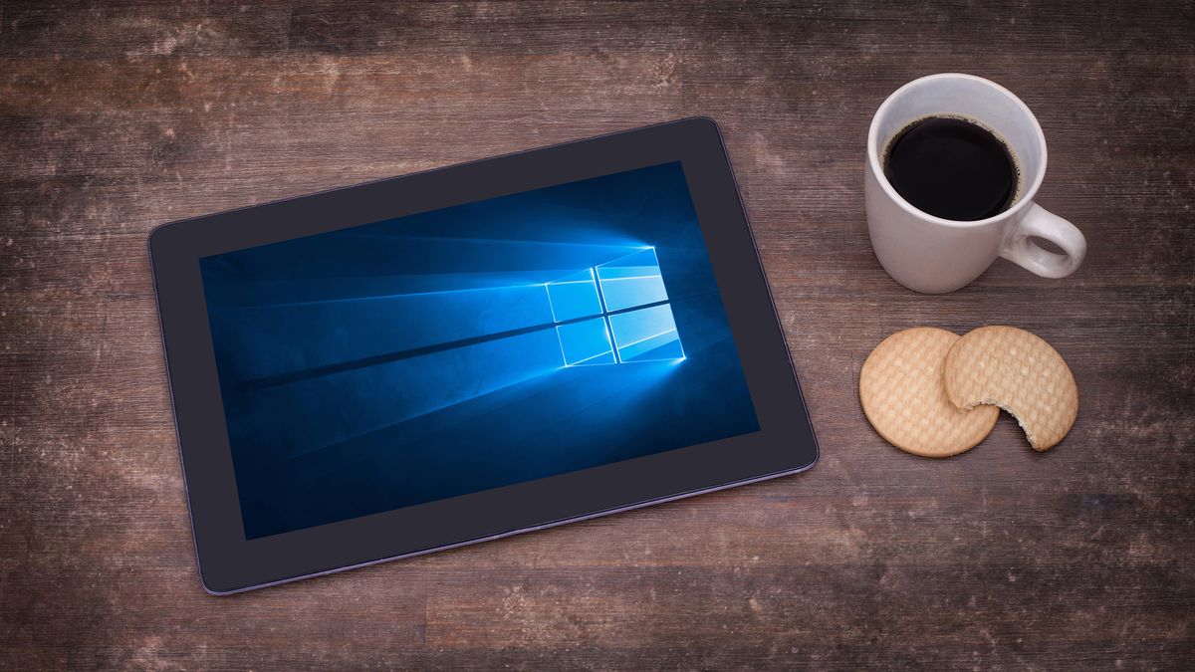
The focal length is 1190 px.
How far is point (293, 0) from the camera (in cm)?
59.4
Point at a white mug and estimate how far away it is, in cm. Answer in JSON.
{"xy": [964, 241], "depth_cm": 48.3}
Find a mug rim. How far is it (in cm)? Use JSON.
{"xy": [925, 214], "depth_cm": 47.9}
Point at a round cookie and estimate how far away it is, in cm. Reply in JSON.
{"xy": [918, 396], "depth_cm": 52.4}
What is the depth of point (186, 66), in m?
0.590
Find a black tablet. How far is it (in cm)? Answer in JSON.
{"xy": [470, 352], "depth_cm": 53.3}
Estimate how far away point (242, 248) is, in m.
0.553
